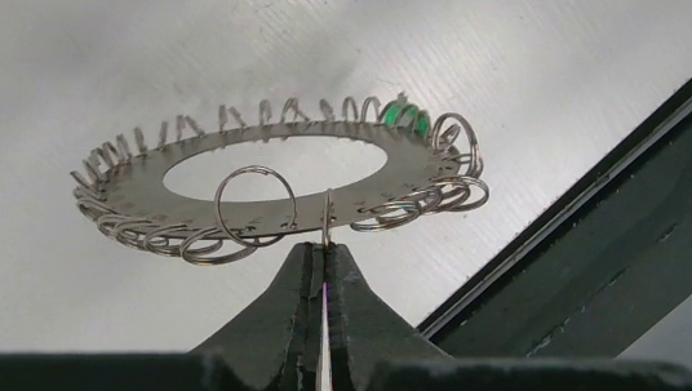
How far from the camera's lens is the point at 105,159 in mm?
295

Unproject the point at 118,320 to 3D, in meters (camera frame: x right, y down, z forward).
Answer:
(-0.141, 0.077, 0.342)

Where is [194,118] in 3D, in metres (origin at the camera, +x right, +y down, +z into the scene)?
(-0.085, -0.043, 0.309)

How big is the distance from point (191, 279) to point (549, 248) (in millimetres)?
248

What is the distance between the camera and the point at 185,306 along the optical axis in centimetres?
35.0

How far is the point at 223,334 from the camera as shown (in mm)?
86

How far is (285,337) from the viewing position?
8.2 centimetres

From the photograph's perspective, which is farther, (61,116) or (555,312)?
(555,312)

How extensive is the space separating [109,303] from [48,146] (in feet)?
0.34

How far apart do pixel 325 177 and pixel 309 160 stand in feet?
0.05

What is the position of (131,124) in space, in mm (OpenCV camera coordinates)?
(-118, -39, 302)

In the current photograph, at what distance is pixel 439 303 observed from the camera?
39.4 cm

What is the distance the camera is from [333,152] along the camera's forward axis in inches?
13.24

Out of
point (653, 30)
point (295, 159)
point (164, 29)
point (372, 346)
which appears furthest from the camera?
point (653, 30)

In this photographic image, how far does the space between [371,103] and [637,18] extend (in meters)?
0.18

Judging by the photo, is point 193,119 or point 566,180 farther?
point 566,180

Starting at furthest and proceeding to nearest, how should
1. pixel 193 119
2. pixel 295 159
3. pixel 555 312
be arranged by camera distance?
1. pixel 555 312
2. pixel 295 159
3. pixel 193 119

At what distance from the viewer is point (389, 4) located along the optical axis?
313 mm

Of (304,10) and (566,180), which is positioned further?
(566,180)

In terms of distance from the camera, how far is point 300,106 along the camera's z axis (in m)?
0.32

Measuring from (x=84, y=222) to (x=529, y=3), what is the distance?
0.952 ft

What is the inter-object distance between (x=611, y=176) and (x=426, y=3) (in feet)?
0.62

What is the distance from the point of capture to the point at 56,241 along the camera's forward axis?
12.42 inches
